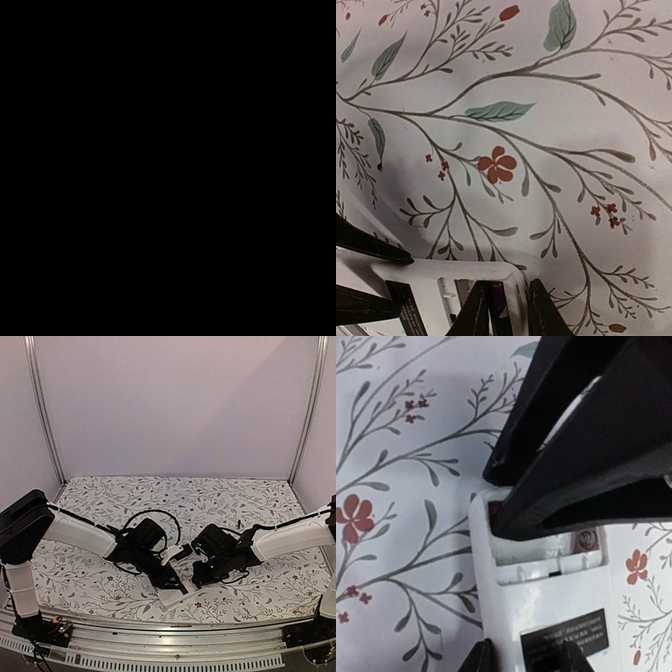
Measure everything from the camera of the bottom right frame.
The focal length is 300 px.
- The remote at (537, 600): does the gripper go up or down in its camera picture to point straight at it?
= up
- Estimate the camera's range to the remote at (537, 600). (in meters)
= 0.095
